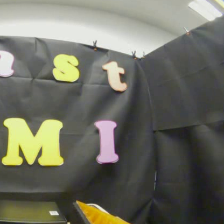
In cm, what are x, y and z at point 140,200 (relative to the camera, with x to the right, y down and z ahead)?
(26.3, 67.0, 110.8)

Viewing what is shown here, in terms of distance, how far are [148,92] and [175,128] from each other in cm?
42.2

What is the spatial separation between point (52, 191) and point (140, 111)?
35.07 inches

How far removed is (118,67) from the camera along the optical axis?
4.746 ft

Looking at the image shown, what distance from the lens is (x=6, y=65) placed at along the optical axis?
38.42 inches

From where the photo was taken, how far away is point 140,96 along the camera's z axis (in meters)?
1.412

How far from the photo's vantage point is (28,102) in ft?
3.161

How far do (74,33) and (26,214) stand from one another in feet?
5.106

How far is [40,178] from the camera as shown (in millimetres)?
803

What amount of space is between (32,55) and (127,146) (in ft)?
3.170

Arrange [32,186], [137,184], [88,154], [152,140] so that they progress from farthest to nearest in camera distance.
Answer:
[152,140], [137,184], [88,154], [32,186]

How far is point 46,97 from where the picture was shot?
3.409 ft

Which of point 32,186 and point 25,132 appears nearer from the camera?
point 32,186

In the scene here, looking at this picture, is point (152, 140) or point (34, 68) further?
point (152, 140)

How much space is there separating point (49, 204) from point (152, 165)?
845 mm

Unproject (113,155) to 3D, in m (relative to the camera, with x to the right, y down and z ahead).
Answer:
(0.018, 0.304, 1.079)

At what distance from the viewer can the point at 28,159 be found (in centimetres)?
81.4

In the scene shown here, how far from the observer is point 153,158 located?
125.4 cm

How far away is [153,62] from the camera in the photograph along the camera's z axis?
147.1cm

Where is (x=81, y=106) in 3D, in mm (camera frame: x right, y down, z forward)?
(-196, -41, 1139)

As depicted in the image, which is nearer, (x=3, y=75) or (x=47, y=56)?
(x=3, y=75)

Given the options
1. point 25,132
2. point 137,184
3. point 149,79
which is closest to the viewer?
point 25,132

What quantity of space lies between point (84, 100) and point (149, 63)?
0.769 metres
